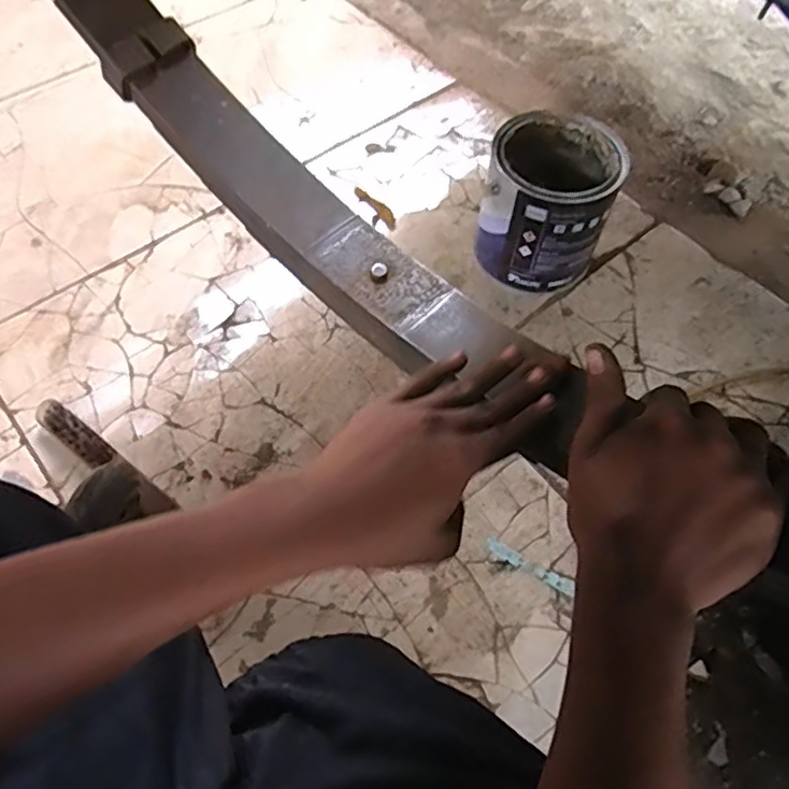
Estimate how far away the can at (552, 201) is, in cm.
78.3
